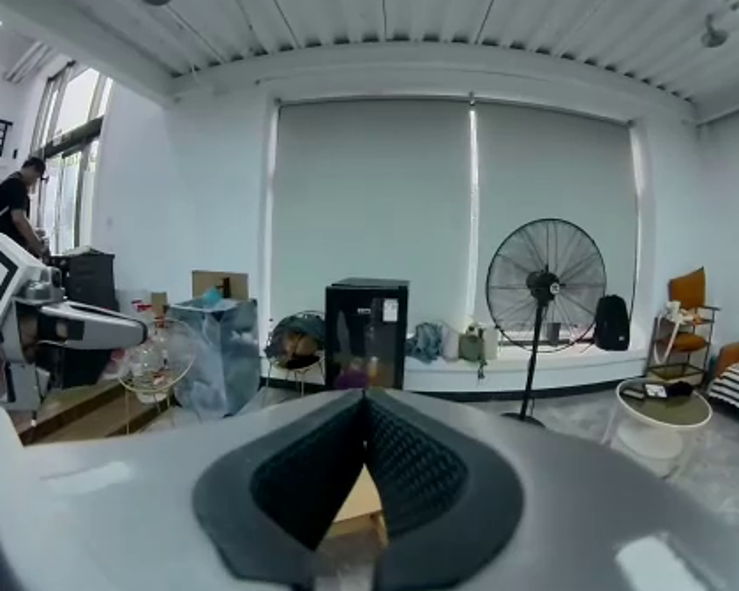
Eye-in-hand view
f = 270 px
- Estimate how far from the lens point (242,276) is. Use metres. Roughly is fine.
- 2.02 m
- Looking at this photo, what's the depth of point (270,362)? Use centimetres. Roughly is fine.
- 180 cm
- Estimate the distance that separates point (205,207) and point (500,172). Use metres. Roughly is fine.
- 2.48 m
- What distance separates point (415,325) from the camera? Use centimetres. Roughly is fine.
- 220 cm
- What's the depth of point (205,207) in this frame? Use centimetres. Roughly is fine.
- 196 cm
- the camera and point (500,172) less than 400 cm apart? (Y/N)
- Y
